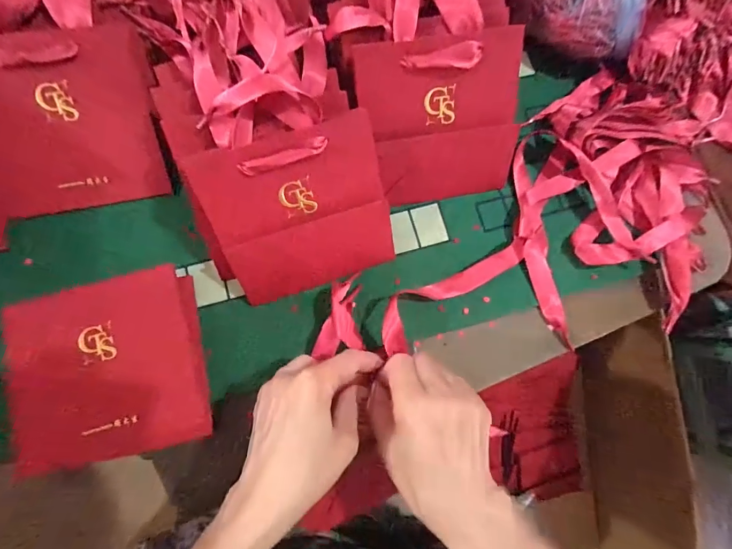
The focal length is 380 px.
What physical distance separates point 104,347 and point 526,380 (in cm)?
72.3

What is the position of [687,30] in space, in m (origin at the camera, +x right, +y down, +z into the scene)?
(0.301, -0.228, 0.357)

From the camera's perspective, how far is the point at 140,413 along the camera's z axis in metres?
0.31

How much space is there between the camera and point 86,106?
1.087ft

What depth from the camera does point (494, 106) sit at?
33.8cm

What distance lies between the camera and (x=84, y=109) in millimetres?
332

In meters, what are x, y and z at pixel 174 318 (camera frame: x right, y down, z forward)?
(-0.166, 0.038, 0.330)

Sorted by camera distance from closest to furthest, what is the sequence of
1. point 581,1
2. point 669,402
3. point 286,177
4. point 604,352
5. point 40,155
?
point 286,177 < point 40,155 < point 581,1 < point 669,402 < point 604,352

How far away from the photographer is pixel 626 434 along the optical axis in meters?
0.74

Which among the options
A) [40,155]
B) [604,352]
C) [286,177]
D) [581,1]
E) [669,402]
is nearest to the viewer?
[286,177]

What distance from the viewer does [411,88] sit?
31.4cm

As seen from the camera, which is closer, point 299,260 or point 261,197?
point 261,197

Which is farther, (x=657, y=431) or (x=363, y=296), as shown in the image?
(x=657, y=431)

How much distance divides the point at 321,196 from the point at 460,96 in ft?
0.49

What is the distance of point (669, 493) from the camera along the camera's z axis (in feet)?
2.16

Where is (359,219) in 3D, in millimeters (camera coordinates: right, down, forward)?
(-6, -48, 332)

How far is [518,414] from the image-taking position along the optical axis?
0.77 metres

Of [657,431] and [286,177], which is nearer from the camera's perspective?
[286,177]

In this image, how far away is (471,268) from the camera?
1.215 ft

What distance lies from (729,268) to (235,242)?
1.629 feet

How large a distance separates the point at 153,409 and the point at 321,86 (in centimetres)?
29.4

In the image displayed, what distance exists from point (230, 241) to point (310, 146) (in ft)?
0.32

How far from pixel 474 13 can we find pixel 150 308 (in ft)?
1.18
